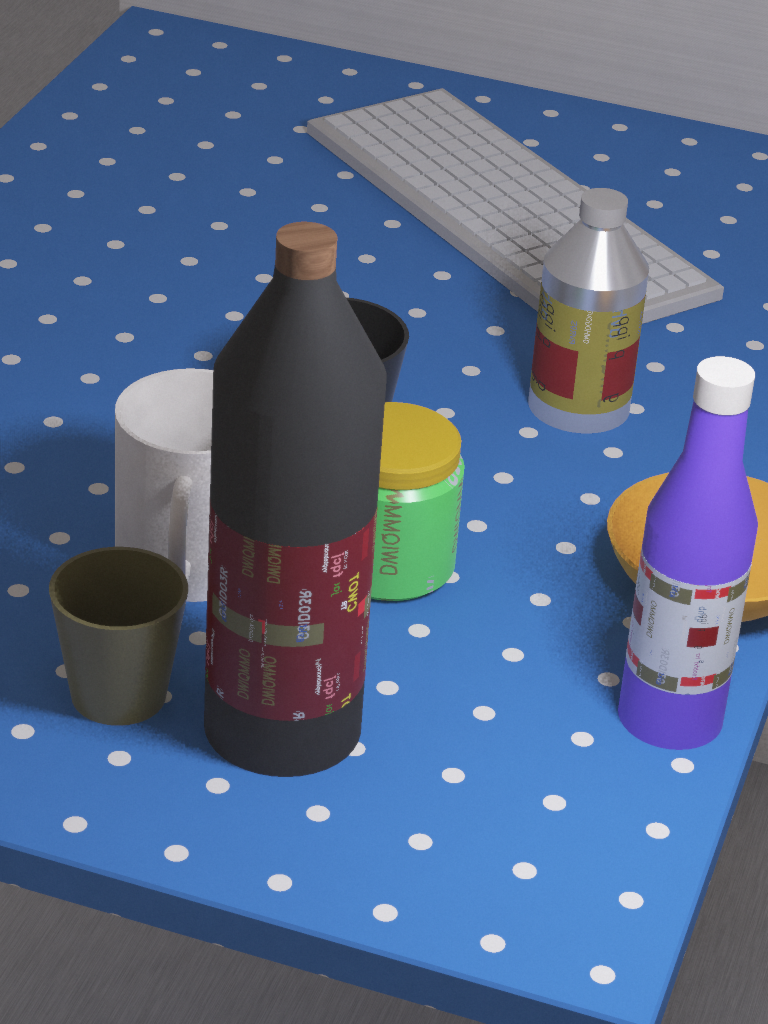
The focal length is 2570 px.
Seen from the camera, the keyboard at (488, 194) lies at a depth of 193 centimetres.
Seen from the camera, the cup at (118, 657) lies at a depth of 139 centimetres.
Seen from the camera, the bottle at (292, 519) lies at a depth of 130 centimetres.
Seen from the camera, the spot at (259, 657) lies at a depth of 135 centimetres.
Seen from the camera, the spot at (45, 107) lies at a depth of 204 centimetres.
